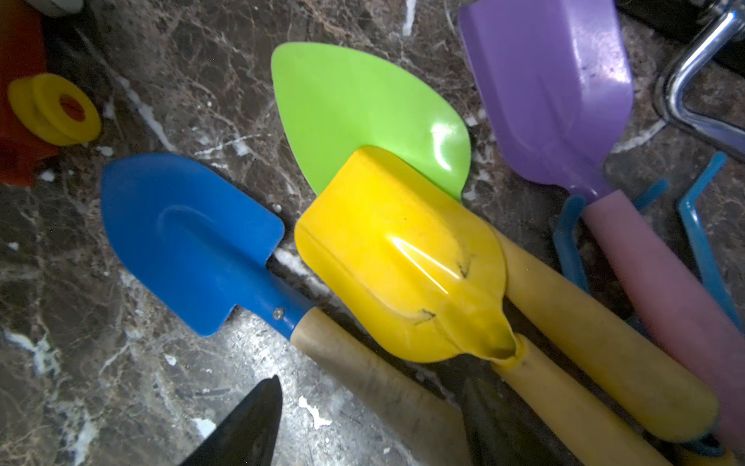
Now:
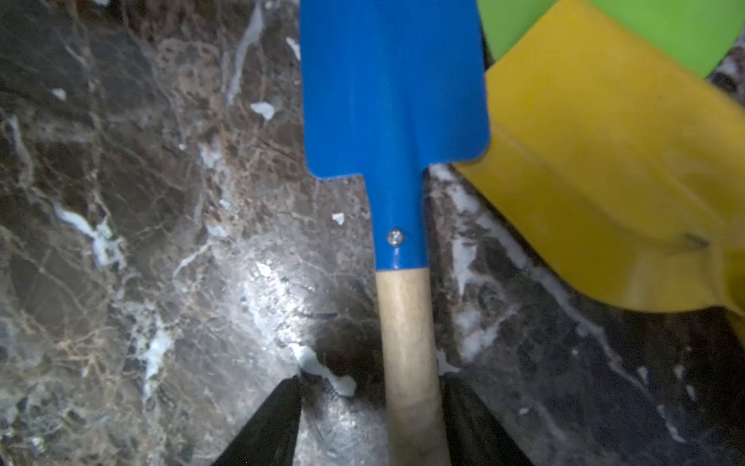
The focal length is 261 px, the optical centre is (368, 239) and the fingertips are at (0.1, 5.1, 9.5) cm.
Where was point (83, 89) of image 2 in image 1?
[32, 240]
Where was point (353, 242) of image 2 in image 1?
[239, 330]
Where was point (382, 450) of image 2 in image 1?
out of view
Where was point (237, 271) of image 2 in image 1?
[150, 364]
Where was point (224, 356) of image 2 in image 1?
[140, 437]
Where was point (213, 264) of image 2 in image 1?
[131, 361]
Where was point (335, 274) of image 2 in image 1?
[226, 356]
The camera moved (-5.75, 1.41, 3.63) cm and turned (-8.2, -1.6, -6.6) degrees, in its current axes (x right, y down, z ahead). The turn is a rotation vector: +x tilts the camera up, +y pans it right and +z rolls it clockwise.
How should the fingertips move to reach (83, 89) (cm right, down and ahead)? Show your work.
In image 1: (32, 240)
Lens distortion: small, but non-square pixels can throw off triangulation
Depth ≈ 9.6 cm
Right of the camera ≈ -10.5 cm
Down from the camera ≈ -5.2 cm
From the fingertips = (right, down, depth) − fingertips = (-10.5, -5.2, 9.6) − (0.1, 5.1, 9.5) = (-10.6, -10.3, 0.1) cm
Between the fingers? no
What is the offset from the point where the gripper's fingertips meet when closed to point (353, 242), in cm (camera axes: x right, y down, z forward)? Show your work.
In image 1: (239, 330)
Lens distortion: small
Without the rotation = (239, 330) rotated by (8.2, 1.6, 6.6) degrees = (245, 275)
Disparity in x = 245 − 353 = -108 px
Pixels from centre = 245 − 368 = -123 px
Depth = (focal length × move right − pixels from centre × move ahead) / disparity = (261 × (-5.75) − (-123) × 3.63) / (-108) = (-1500.75 − (-446.49)) / (-108) = -1054.26 / (-108) = 9.8 cm
Right of the camera = (x − centre x) × depth / focal length = (353 − 368) × 9.8 / 261 = -0.6 cm
Down from the camera = (y − centre y) × depth / focal length = (242 − 239) × 9.8 / 261 = 0.1 cm
From the fingertips = (right, down, depth) − fingertips = (-0.6, 0.1, 9.8) − (0.1, 5.1, 9.5) = (-0.7, -5.0, 0.3) cm
Between the fingers? no
